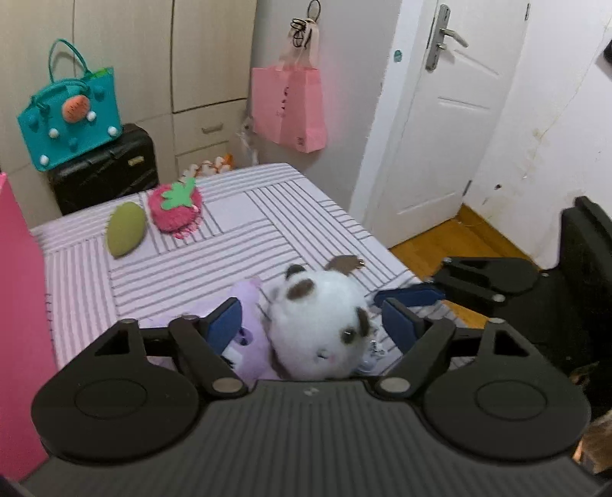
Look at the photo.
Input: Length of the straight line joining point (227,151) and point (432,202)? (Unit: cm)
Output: 95.3 cm
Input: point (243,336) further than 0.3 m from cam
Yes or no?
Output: no
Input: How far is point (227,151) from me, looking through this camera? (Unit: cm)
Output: 117.2 cm
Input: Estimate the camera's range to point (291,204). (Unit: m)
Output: 0.336 m
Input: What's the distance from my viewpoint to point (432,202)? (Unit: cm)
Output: 123.3 cm
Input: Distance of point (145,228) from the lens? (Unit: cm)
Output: 26.5 cm
